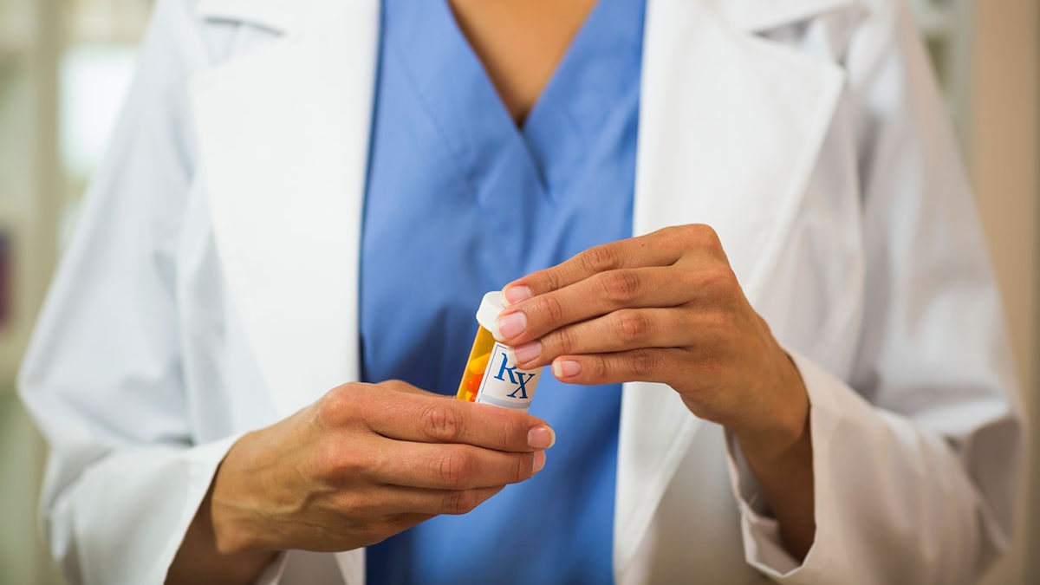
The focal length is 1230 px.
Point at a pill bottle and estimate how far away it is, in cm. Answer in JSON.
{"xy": [495, 364], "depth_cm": 50.0}
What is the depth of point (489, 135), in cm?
65.1
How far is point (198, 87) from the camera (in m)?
0.68
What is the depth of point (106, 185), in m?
0.70
